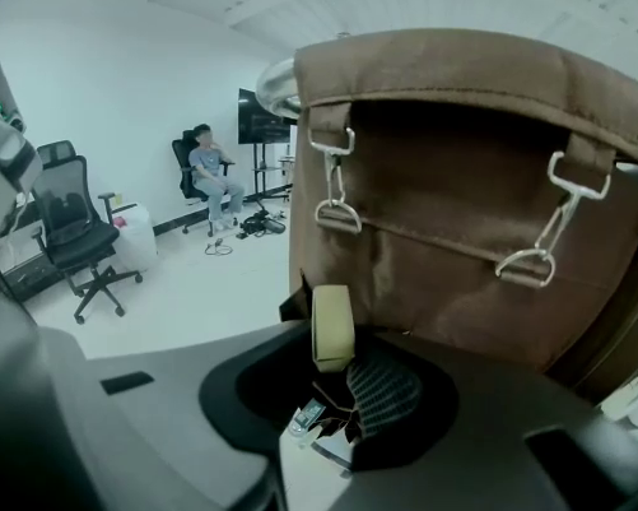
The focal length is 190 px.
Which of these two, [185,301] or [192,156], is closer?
[185,301]

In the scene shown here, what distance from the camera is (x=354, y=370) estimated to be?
0.100 meters

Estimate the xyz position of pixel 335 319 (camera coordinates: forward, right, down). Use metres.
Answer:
(0.099, 0.008, 0.033)

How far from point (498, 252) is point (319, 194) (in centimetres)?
12.0

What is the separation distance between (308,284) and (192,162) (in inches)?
101.09

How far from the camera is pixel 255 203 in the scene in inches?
126.67

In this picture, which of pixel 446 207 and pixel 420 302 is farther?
pixel 420 302

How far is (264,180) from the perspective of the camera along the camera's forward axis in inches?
127.73

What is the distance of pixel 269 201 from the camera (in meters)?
3.313

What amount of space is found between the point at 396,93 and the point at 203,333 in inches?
60.61

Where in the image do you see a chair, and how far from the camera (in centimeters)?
[186,171], 195.8 centimeters

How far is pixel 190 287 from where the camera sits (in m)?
1.529

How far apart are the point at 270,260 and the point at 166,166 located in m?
1.848

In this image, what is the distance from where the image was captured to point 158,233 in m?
2.153

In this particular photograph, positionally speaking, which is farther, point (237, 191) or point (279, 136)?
point (279, 136)

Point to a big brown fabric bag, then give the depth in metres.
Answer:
(471, 237), 0.082 metres

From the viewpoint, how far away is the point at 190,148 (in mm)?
1960

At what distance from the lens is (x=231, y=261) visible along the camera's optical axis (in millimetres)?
1869

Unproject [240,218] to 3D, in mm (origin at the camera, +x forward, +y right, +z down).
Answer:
(2669, -1158, -517)
